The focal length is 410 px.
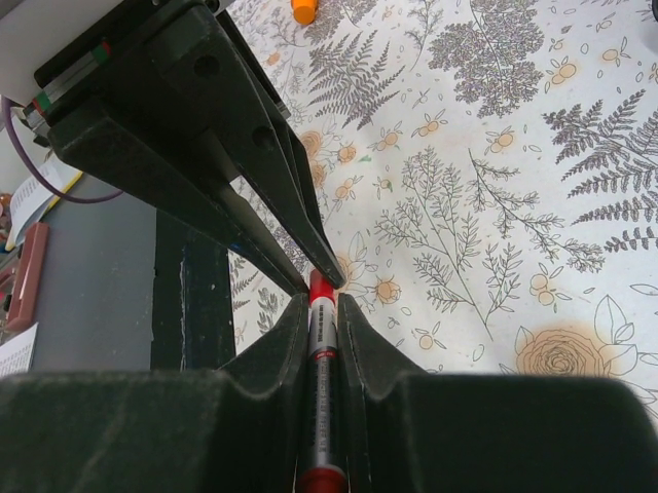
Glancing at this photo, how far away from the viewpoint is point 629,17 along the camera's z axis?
10.21 inches

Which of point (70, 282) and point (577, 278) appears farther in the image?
point (70, 282)

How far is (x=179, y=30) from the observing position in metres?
0.116

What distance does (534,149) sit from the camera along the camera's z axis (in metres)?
0.265

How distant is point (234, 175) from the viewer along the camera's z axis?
210 millimetres

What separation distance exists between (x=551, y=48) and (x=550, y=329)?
200mm

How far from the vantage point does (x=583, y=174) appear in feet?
0.791

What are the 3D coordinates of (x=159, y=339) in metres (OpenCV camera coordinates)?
(-0.181, 0.094, 0.429)

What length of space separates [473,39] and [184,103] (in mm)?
276

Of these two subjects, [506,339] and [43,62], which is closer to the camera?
[43,62]

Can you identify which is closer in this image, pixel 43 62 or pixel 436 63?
pixel 43 62

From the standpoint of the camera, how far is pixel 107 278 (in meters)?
0.549

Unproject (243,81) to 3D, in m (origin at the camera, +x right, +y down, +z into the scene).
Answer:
(-0.028, -0.055, 0.129)

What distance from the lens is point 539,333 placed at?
0.738 feet

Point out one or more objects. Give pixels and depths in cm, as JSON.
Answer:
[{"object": "red marker", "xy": [321, 354], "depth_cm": 10.6}]

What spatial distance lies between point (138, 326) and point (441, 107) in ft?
1.295

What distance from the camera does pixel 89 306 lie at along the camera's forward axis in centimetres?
55.0

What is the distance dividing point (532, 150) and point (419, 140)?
8.7 cm
